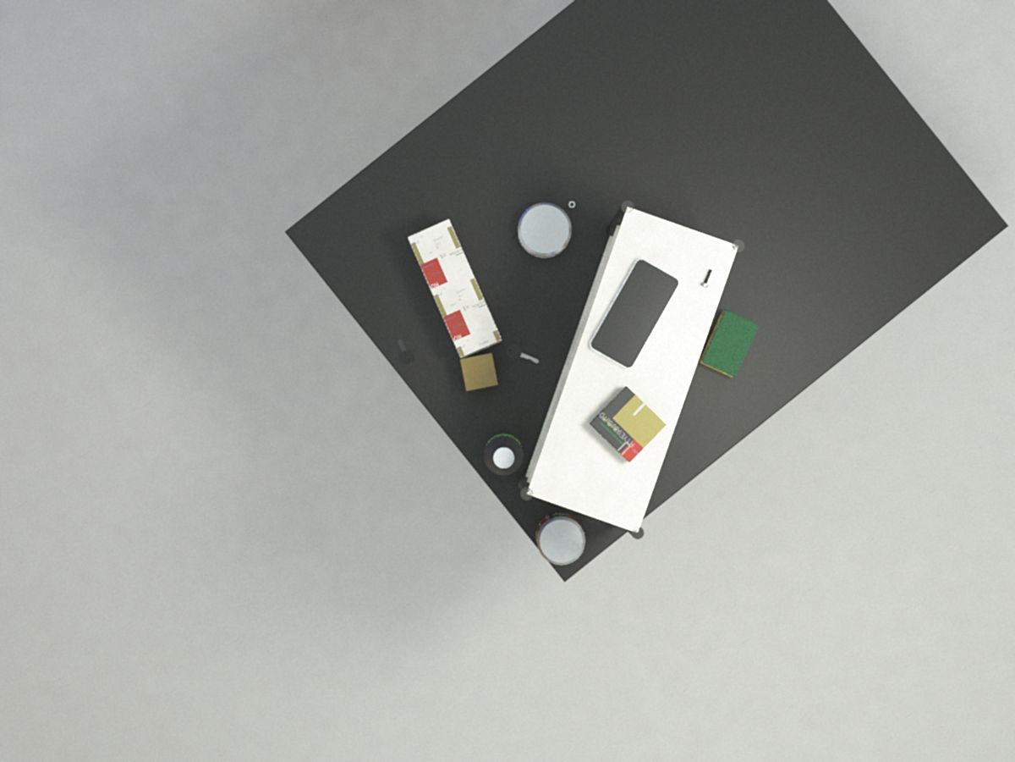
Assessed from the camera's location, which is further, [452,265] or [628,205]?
[452,265]

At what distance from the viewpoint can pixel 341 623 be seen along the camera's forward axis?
3207mm

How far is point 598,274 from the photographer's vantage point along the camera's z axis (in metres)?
2.414

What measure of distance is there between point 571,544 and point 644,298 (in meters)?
0.428

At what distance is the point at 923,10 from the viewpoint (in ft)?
10.582

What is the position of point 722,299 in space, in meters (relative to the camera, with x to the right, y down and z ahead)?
(0.347, -0.131, 2.419)

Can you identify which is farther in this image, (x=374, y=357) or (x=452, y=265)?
(x=374, y=357)

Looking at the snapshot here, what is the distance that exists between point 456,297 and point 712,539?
1.113 m

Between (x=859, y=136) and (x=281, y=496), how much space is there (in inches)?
57.51

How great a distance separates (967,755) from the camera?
3.209 meters

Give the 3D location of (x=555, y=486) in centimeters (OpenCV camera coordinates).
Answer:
(6.7, 14.8, 210.8)

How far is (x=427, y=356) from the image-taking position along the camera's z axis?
7.928 ft

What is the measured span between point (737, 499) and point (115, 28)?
167.1cm

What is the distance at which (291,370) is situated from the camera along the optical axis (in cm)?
321.2

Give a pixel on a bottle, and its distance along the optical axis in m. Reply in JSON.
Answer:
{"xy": [503, 454], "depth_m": 2.184}

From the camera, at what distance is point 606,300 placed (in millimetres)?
2111

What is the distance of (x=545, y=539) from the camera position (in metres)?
2.304
